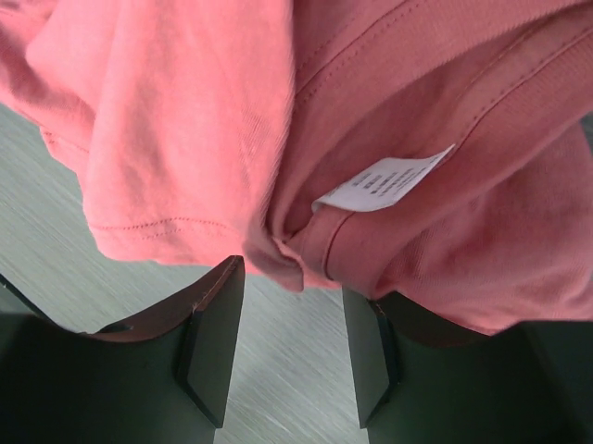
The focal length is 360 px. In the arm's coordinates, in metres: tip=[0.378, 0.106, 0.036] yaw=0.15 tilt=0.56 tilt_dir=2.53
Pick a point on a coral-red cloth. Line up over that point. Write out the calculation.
Coral-red cloth: at (202, 119)
Spot straight below the gripper: (291, 265)
Gap right in the picture ≈ -0.017 m
Gap up in the picture ≈ 0.062 m
Picture right, in the arm's axes = (cos(yaw), sin(yaw)) = (cos(0.15), sin(0.15)) = (0.989, 0.149)
Picture up, in the arm's axes = (-sin(yaw), cos(yaw)) = (-0.149, 0.989)
Move = gap right × picture right + gap up × picture up = -0.017 × (0.989, 0.149) + 0.062 × (-0.149, 0.989) = (-0.026, 0.059) m
Target = tip + move = (0.378, 0.106) + (-0.026, 0.059) = (0.352, 0.165) m
Distance to move = √((-0.026)² + 0.059²) = 0.064 m
Lined up before the move (within 0.02 m)? 0.064 ≥ 0.02, so no
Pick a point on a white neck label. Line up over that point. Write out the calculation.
White neck label: at (377, 189)
Spot straight below the gripper: (291, 265)
Gap right in the picture ≈ 0.034 m
Gap up in the picture ≈ 0.046 m
Picture right, in the arm's axes = (cos(yaw), sin(yaw)) = (cos(0.15), sin(0.15)) = (0.989, 0.149)
Picture up, in the arm's axes = (-sin(yaw), cos(yaw)) = (-0.149, 0.989)
Move = gap right × picture right + gap up × picture up = 0.034 × (0.989, 0.149) + 0.046 × (-0.149, 0.989) = (0.027, 0.051) m
Target = tip + move = (0.378, 0.106) + (0.027, 0.051) = (0.405, 0.157) m
Distance to move = √(0.027² + 0.051²) = 0.058 m
Lined up before the move (within 0.02 m)? 0.058 ≥ 0.02, so no
